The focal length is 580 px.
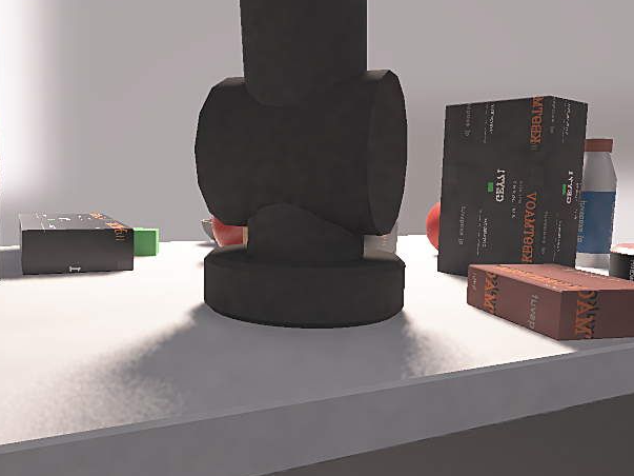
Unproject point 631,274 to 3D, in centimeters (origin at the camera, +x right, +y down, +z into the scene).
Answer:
(25.1, 2.9, 48.4)

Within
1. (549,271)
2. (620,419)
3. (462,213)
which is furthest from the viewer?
(620,419)

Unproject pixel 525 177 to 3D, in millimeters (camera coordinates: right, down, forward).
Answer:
(170, -50, 488)

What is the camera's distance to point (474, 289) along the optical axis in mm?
407

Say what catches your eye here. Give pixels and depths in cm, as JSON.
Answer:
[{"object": "box", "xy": [511, 182], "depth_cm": 49.8}, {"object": "bottle", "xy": [596, 205], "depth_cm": 61.4}]

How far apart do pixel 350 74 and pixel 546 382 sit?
7.85 inches

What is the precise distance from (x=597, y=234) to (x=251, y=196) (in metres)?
0.419

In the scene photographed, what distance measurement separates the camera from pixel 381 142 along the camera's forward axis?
346mm

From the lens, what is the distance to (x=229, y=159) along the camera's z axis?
35.1cm

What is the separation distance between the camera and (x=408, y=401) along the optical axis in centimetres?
25.6

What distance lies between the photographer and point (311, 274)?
32.8 cm

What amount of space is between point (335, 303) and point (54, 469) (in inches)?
7.05

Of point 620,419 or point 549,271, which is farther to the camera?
point 620,419

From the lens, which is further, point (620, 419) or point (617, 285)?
point (620, 419)

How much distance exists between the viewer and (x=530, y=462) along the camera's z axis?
5.880 ft

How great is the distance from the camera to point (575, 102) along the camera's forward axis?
0.498 m

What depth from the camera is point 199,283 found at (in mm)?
456

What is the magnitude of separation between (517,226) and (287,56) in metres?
0.262
